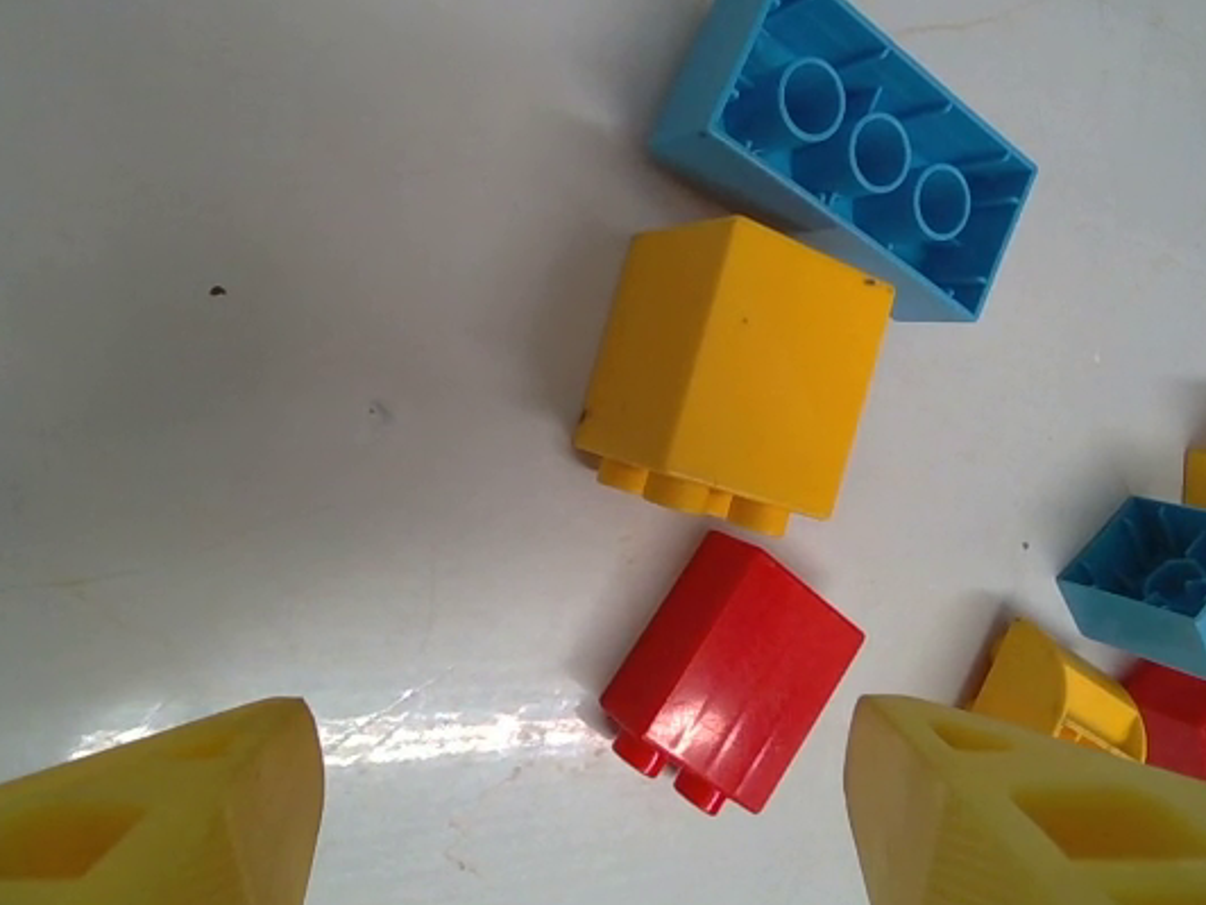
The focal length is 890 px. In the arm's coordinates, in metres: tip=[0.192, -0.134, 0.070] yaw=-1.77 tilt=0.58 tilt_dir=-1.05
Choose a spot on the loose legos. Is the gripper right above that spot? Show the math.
Loose legos: pixel (744, 370)
Spot straight below the gripper: (427, 604)
Offset right in the image ≈ 0.038 m
Offset up in the image ≈ 0.038 m
Image right, in the arm's axes = (cos(yaw), sin(yaw)) = (cos(-1.77), sin(-1.77)) = (-0.198, -0.980)
Image up, in the arm's axes = (-sin(yaw), cos(yaw)) = (0.980, -0.198)
Move = offset right × image right + offset up × image up = 0.038 × (-0.198, -0.980) + 0.038 × (0.980, -0.198) = (0.030, -0.045) m
New position = tip + move = (0.192, -0.134) + (0.030, -0.045) = (0.222, -0.179) m
Distance to move = √(0.030² + (-0.045)²) = 0.054 m
Lined up (within 0.02 m)? 0.054 ≥ 0.02, so no
